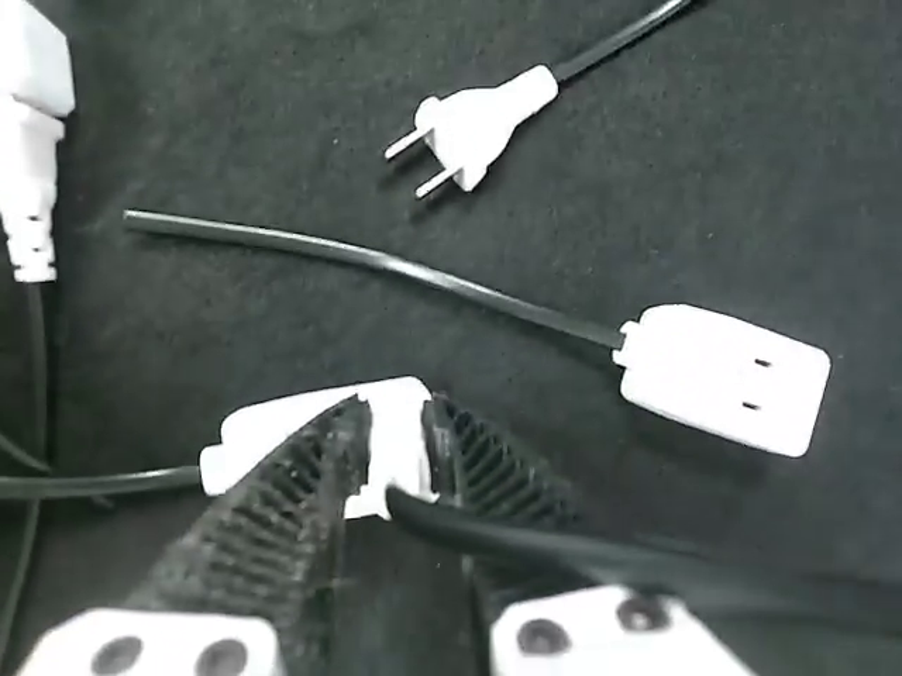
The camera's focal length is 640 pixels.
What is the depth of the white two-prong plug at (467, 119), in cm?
16.6
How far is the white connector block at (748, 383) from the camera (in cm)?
16.5
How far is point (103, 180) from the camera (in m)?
0.160
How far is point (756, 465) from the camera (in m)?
0.190
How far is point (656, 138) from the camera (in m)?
0.185
